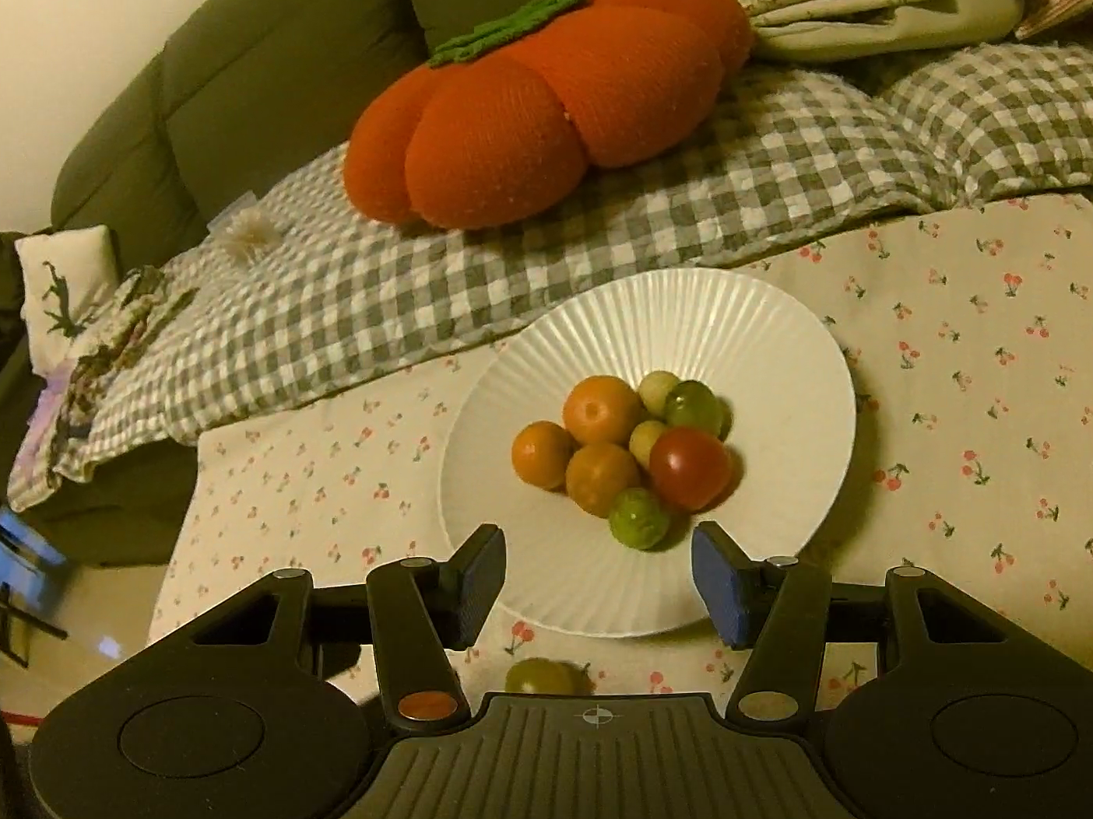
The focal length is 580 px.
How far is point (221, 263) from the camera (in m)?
0.75
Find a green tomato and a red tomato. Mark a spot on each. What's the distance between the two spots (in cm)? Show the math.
Green tomato: pixel (639, 520), depth ~ 24.7 cm
Red tomato: pixel (691, 464), depth ~ 25.8 cm
Gap across the image ~ 3.3 cm
Depth gap = 25.8 - 24.7 = 1.1 cm
Distance = sqrt(gap across the image**2 + depth gap**2) = sqrt(3.3**2 + 1.1**2) = 3.5 cm
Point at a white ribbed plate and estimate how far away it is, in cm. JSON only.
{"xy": [730, 331], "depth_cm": 31.2}
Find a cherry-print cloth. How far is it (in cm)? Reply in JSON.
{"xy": [1037, 450], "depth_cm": 22.4}
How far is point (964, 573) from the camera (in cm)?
20.9
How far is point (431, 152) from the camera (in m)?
0.36
